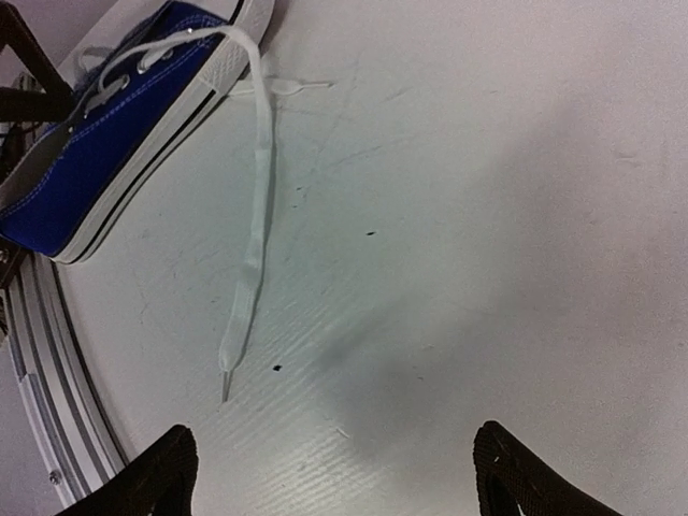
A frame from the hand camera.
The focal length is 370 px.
In this image, is the sole @ [226, 65] less than 10 centimetres from the tips of the fingers? (yes/no) Answer: no
In this image, is the shoe @ [183, 59] less than 9 centimetres from the tips of the fingers? (yes/no) Answer: no
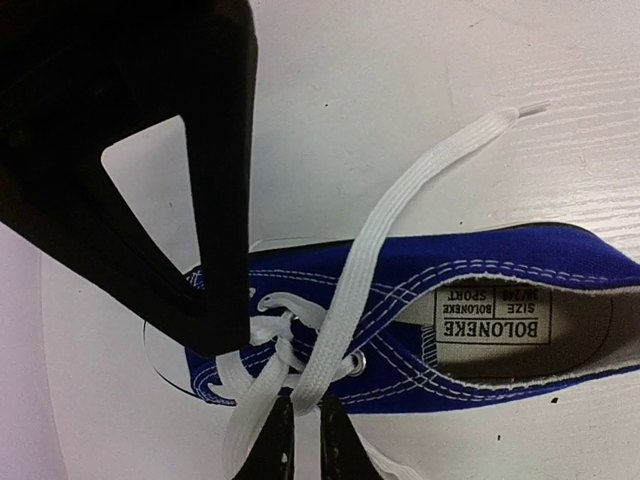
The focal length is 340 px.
In this image, is the blue sneaker @ [438, 322] less than 5 centimetres from the tips of the fingers? (yes/no) Answer: no
